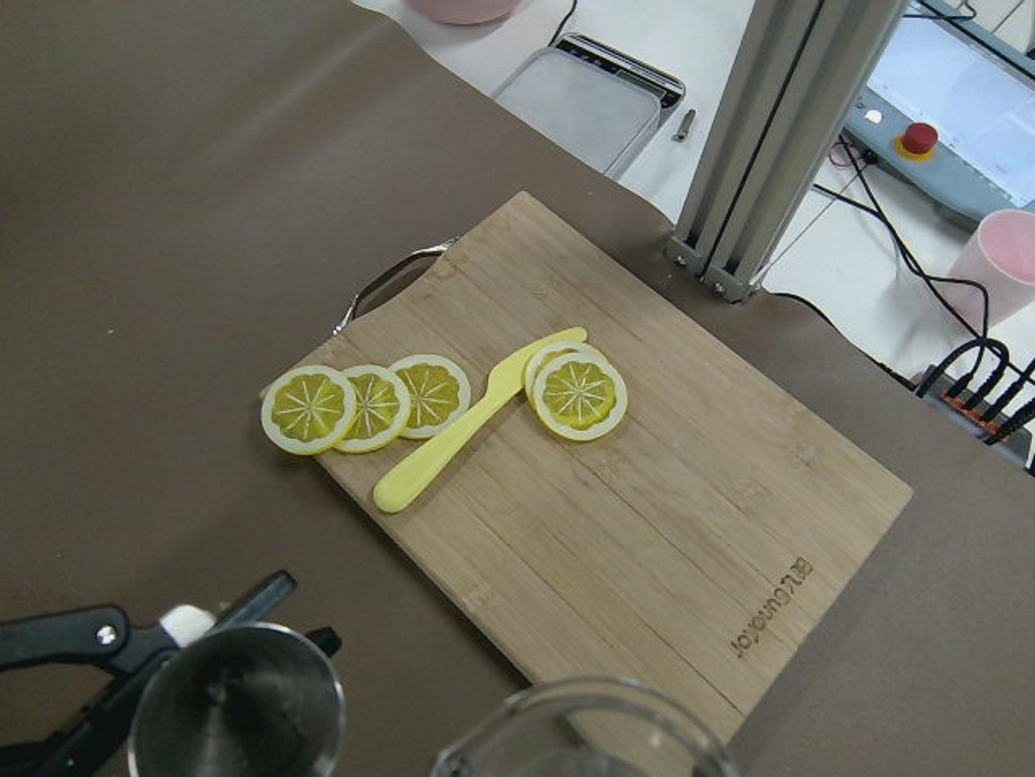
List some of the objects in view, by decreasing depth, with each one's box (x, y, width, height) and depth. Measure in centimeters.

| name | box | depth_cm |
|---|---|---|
| silver digital scale | [493, 34, 193, 144] | 71.0 |
| red emergency stop button | [894, 123, 44, 39] | 68.2 |
| pink cup | [940, 210, 95, 120] | 59.2 |
| lemon slice | [524, 340, 79, 61] | 47.1 |
| lemon slice | [390, 355, 81, 84] | 46.2 |
| lemon slice | [532, 353, 95, 89] | 45.8 |
| lemon slice | [335, 364, 76, 89] | 45.3 |
| lemon slice | [260, 366, 96, 89] | 44.9 |
| wooden cutting board | [302, 194, 610, 546] | 42.6 |
| yellow plastic knife | [374, 327, 213, 186] | 42.6 |

